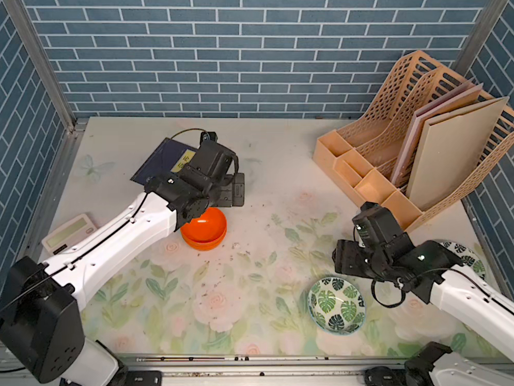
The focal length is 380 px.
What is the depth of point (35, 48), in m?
1.037
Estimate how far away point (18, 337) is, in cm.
44.6
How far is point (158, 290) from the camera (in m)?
0.885
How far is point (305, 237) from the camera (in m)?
0.972
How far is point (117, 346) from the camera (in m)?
0.810
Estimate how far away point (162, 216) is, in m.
0.539
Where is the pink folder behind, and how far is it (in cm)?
(402, 171), 93.9 cm
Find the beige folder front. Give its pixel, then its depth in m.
(453, 144), 1.037 m
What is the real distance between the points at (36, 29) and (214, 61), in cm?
48.1
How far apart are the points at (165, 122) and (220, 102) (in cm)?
19.3
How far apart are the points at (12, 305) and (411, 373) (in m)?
0.647
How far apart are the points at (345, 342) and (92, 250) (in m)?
0.595
